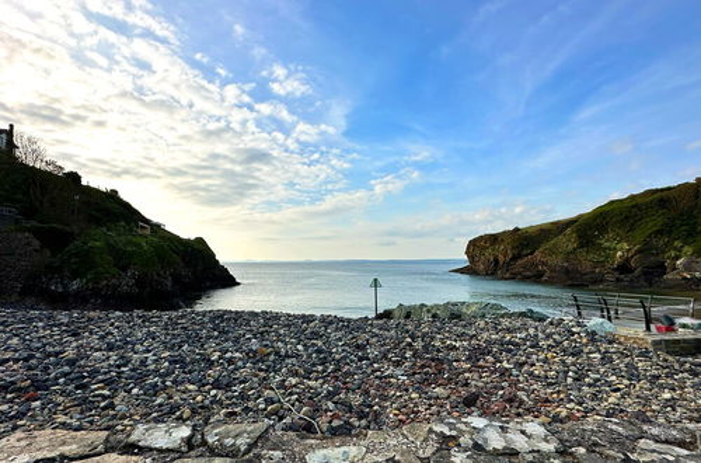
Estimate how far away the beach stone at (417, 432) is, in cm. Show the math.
Opposite edges: (402, 430), (429, 430)
Actual size: about 35.5 cm
Size in pixels = 429 - 402 = 27 px
Focal length: about 330 px
Distance = focal length * actual size / size in pixels = 330 * 35.5 / 27 = 433.9 cm
